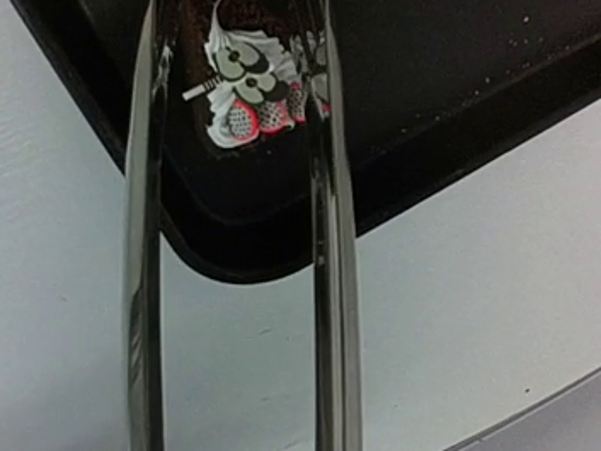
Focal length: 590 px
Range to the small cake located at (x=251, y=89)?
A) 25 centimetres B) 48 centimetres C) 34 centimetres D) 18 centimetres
D
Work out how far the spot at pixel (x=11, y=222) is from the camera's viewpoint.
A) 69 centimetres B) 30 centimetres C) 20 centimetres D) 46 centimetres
C
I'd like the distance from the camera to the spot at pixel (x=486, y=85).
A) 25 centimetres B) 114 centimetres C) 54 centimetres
A
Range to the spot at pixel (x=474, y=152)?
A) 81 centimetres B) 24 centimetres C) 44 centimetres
B
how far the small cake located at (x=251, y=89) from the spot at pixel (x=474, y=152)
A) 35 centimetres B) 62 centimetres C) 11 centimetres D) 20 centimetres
C
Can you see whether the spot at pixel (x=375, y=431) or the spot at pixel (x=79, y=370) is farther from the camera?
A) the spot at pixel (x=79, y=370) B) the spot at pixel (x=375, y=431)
B
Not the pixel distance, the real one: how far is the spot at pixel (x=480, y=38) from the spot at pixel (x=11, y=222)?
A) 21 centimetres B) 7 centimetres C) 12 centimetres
A
